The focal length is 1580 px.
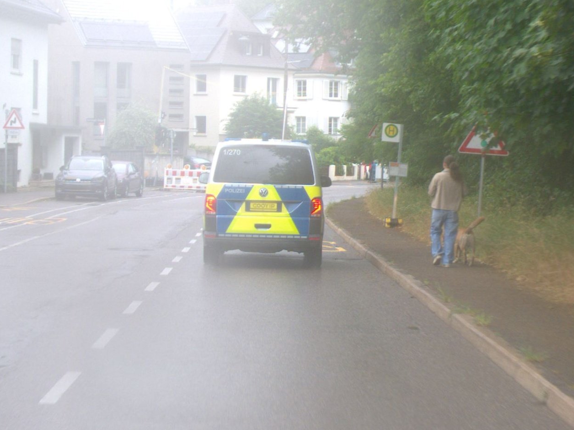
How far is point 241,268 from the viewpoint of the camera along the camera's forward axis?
77.5 ft

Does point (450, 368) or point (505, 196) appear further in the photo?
point (505, 196)

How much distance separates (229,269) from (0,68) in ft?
135

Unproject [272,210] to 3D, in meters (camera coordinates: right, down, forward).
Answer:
(-0.20, -0.07, 23.24)

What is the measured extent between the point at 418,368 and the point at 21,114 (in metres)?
47.0

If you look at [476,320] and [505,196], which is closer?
[476,320]

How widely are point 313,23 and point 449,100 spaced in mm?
25930

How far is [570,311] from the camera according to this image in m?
16.1

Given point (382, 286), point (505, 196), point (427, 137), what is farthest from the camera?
point (427, 137)

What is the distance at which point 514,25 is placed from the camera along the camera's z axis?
16325 millimetres

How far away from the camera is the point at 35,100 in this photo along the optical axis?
67.8 metres

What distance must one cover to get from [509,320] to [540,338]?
1438 mm

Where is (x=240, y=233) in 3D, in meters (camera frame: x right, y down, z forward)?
(-0.69, 0.27, 23.35)

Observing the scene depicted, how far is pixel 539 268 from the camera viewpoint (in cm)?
1958

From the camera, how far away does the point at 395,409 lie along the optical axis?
10.2 meters

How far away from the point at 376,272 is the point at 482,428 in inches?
552

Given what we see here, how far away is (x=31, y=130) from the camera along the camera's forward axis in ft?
191

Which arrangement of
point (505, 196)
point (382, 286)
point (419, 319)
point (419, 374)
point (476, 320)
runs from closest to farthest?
point (419, 374) → point (476, 320) → point (419, 319) → point (382, 286) → point (505, 196)

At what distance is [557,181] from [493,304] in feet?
44.7

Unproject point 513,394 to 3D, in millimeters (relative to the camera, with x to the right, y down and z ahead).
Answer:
(1580, 1247, 11095)

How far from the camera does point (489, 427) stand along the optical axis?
960 centimetres

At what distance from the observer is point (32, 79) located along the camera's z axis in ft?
220

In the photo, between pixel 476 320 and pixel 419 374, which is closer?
pixel 419 374
